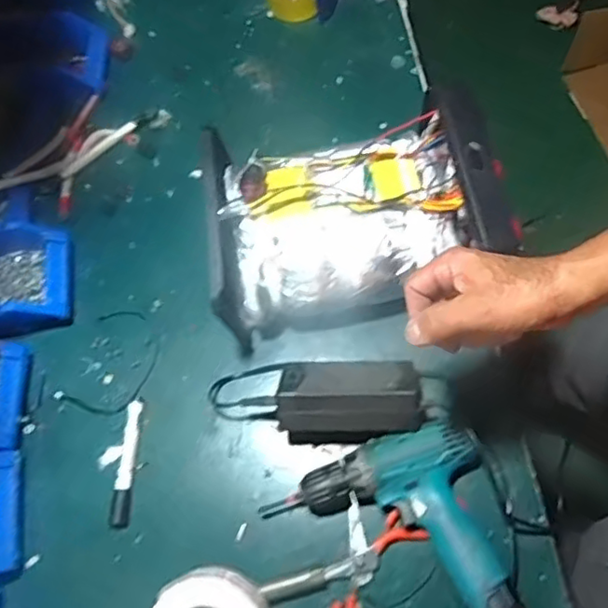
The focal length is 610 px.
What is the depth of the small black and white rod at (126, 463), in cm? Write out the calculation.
Edges: (134, 400), (117, 529)
True span: about 14.2 cm
Span in pixels = sqrt((134 - 117)^2 + (529 - 400)^2) = 130 px
Depth = focal length * true span / span in pixels = 610 * 14.2 / 130 = 66.6 cm
